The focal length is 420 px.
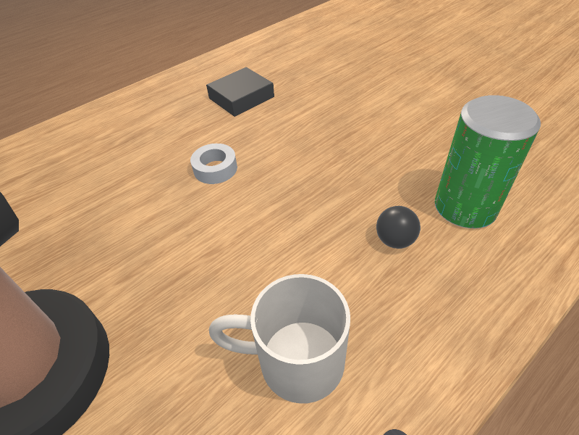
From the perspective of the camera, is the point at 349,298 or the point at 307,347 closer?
the point at 307,347

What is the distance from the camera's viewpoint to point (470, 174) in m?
0.388

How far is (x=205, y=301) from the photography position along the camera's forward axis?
0.394 meters

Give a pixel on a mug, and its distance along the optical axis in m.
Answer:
(294, 333), 0.363 m

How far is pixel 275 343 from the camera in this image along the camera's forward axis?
35.8cm

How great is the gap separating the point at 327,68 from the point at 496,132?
0.383 meters

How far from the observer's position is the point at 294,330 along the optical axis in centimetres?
36.6

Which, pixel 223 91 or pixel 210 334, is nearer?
pixel 210 334

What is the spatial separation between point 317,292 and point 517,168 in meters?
0.220

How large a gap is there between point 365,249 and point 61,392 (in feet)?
0.952

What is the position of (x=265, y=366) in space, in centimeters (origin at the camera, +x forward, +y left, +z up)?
(30.6, 1.8, -10.9)

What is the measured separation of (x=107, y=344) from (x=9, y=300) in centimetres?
10.4

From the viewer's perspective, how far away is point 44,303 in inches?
14.16

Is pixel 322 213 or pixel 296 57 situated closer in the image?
pixel 322 213

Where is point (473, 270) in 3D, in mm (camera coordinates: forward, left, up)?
(404, -179, -51)

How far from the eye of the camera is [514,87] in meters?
0.614

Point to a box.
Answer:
[240,90]

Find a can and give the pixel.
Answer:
(485,159)

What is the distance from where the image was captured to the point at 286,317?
357 millimetres

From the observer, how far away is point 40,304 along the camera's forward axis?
359mm
